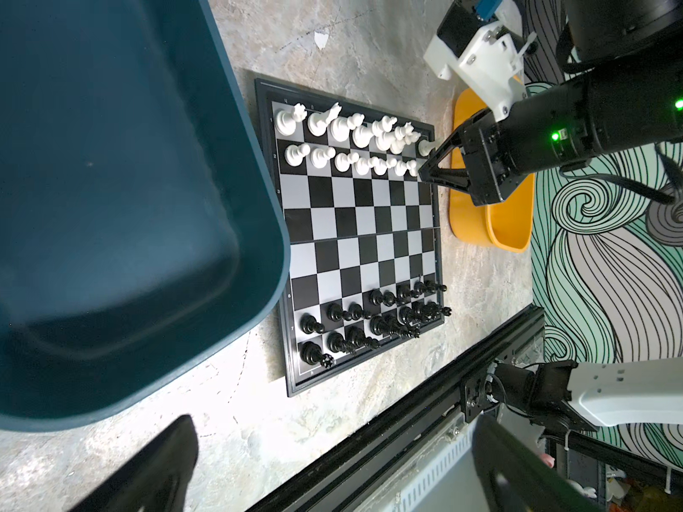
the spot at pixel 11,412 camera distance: 12cm
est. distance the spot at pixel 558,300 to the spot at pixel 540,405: 39cm
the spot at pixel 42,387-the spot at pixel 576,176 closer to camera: the spot at pixel 42,387
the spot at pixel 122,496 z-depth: 6cm
